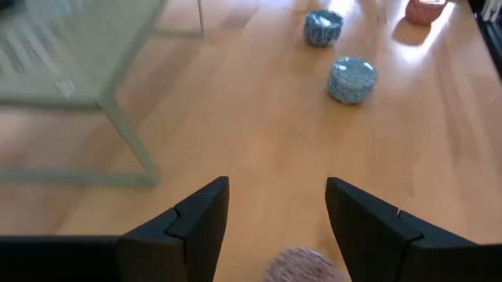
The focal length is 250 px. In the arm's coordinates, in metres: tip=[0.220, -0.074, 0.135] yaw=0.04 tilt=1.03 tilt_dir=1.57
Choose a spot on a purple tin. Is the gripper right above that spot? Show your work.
Purple tin: pixel (302, 265)
Spot straight below the gripper: (253, 270)
Error right in the image ≈ 0.040 m
Error up in the image ≈ 0.000 m
Image right, in the arm's axes = (cos(yaw), sin(yaw)) = (cos(0.04), sin(0.04)) = (0.999, 0.040)
Image up, in the arm's axes = (-sin(yaw), cos(yaw)) = (-0.040, 0.999)
Move = error right × image right + error up × image up = 0.040 × (0.999, 0.040) + 0.000 × (-0.040, 0.999) = (0.040, 0.002) m
New position = tip + move = (0.220, -0.074) + (0.040, 0.002) = (0.260, -0.072) m
Length of the move = √(0.040² + 0.002²) = 0.040 m
Lined up (within 0.02 m)? 0.040 ≥ 0.02, so no
